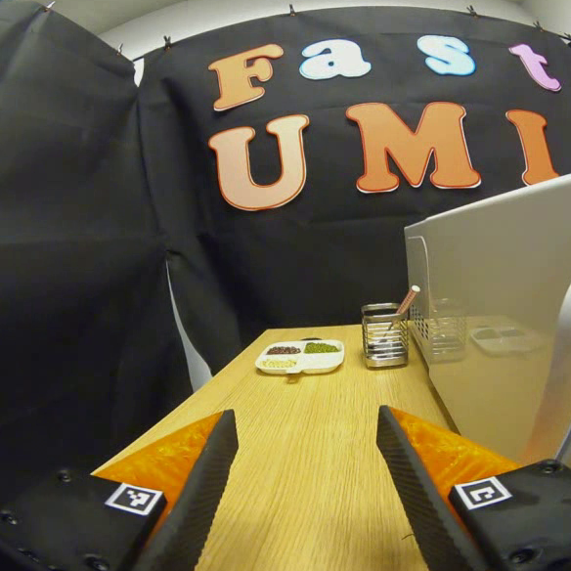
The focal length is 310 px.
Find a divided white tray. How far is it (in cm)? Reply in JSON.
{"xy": [308, 361], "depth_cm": 53.4}
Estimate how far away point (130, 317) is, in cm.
79.4
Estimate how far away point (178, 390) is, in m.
0.957
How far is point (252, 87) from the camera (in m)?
0.850
